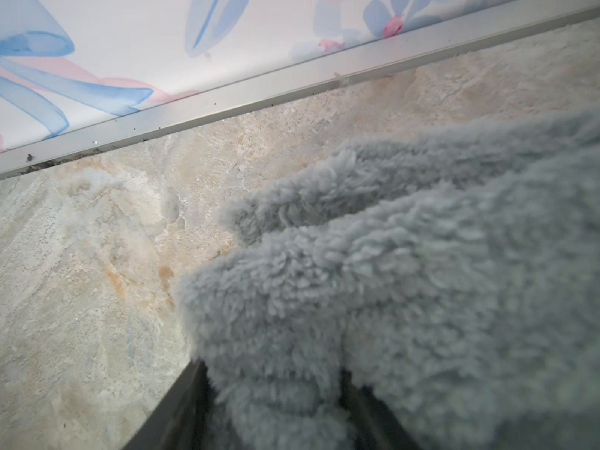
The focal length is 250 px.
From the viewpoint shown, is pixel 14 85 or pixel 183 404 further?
pixel 14 85

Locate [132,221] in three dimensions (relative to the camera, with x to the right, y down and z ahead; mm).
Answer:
(-137, -3, 194)

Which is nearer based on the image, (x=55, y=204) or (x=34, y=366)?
(x=34, y=366)

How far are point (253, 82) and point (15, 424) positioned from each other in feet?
1.038

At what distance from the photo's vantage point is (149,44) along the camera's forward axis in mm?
169

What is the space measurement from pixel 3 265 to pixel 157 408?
26.3 centimetres

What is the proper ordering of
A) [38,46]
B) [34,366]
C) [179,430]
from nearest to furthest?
[179,430] → [38,46] → [34,366]

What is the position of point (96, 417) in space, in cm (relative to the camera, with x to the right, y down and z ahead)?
(-14.7, 13.0, 16.9)

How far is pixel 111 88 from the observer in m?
0.193

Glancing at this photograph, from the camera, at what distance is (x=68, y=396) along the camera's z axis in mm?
173

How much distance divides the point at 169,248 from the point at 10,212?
0.561 ft

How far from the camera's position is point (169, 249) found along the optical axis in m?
0.187

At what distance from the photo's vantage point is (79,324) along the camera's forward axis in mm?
182

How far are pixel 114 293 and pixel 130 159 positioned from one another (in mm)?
106

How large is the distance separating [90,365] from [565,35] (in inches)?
15.87

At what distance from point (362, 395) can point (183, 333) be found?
0.455 ft

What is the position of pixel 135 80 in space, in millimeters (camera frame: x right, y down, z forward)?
(-133, -109, 192)

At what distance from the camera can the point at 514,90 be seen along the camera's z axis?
186mm

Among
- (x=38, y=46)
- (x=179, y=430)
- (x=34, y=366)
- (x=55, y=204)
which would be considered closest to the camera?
(x=179, y=430)

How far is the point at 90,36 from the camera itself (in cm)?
15.5

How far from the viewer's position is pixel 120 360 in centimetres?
17.4

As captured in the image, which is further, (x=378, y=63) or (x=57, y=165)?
(x=57, y=165)

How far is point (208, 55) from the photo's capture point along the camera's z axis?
187 mm
